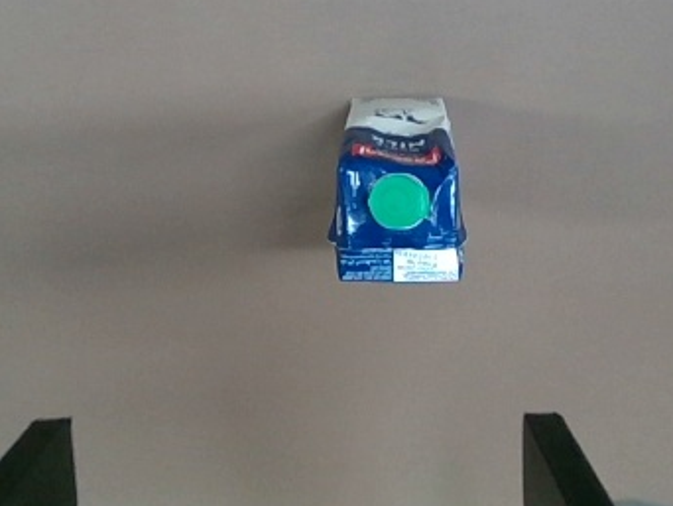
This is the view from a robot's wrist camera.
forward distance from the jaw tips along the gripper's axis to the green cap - 27.2 centimetres.
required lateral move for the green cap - Right.
